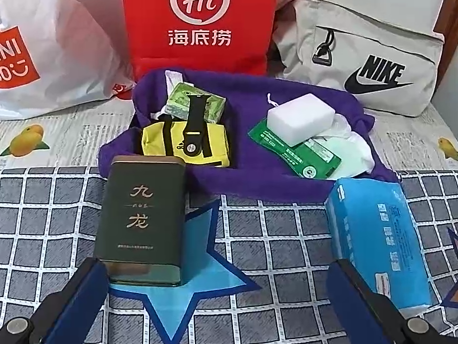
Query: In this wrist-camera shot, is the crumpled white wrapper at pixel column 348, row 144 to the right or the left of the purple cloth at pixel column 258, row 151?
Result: right
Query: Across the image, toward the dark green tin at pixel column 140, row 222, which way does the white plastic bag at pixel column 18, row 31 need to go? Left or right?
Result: right
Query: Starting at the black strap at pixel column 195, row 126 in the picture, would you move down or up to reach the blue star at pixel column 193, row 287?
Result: down
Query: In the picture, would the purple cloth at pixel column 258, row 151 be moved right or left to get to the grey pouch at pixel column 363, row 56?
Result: right
